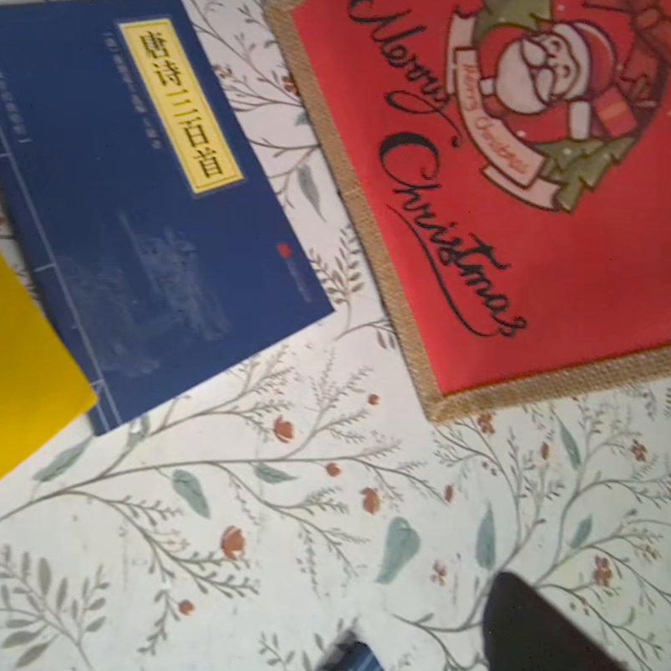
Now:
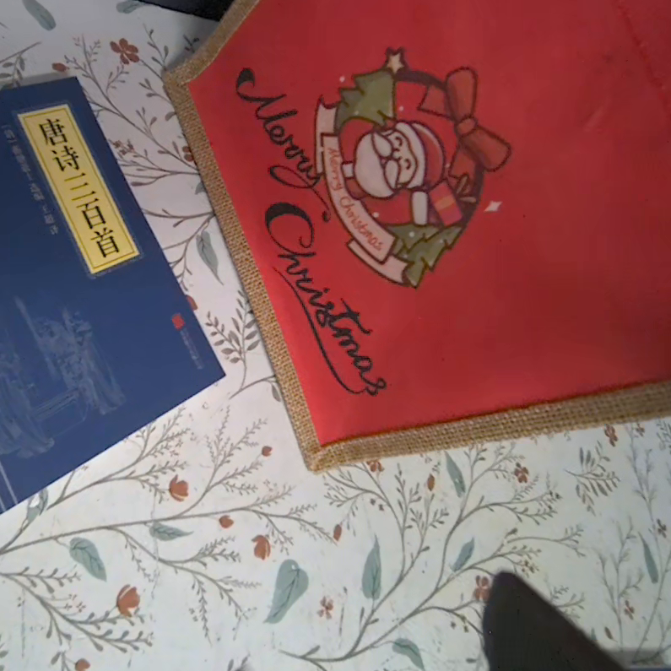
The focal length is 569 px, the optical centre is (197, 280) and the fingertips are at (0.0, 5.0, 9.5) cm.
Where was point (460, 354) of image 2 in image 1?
[626, 283]
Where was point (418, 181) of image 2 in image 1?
[579, 89]
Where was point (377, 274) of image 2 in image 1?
[520, 201]
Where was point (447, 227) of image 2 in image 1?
[616, 139]
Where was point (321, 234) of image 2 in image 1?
[449, 162]
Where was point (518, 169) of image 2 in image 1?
out of view
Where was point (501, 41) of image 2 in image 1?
out of view
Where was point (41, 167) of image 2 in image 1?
[143, 79]
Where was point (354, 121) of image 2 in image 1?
[499, 30]
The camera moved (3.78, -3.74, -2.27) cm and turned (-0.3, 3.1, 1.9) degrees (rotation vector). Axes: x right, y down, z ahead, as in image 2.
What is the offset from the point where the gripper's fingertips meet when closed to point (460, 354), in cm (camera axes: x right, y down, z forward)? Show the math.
Same point in image 1: (626, 283)
Lens distortion: small
With the camera's turn undone = (626, 283) rotated by (0.3, -3.1, -1.9) degrees = (579, 267)
Shift in x = 579 - 460 = 119 px
Pixels from centre = 579 - 197 = 382 px
Depth = (focal length * move right - pixels from centre * move ahead) / shift = (569 * 3.78 - 382 * (-2.27)) / 119 = (2150.82 - (-867.14)) / 119 = 3017.96 / 119 = 25.4 cm
Right of the camera ~ 11.7 cm
Down from the camera ~ 3.1 cm
Offset = (right, down, depth) - fingertips = (11.7, 3.1, 25.4) - (0.0, 5.0, 9.5) = (11.7, -1.9, 15.9) cm
Between the fingers? no
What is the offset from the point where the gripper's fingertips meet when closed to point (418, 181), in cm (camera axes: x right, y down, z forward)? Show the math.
Same point in image 1: (579, 89)
Lens distortion: small
With the camera's turn undone = (579, 89) rotated by (0.3, -3.1, -1.9) degrees = (530, 80)
Shift in x = 530 - 418 = 112 px
Pixels from centre = 530 - 197 = 333 px
Depth = (focal length * move right - pixels from centre * move ahead) / shift = (569 * 3.78 - 333 * (-2.27)) / 112 = (2150.82 - (-755.91)) / 112 = 2906.73 / 112 = 26.0 cm
Right of the camera ~ 10.1 cm
Down from the camera ~ -4.3 cm
Offset = (right, down, depth) - fingertips = (10.1, -4.3, 26.0) - (0.0, 5.0, 9.5) = (10.1, -9.3, 16.5) cm
Between the fingers? no
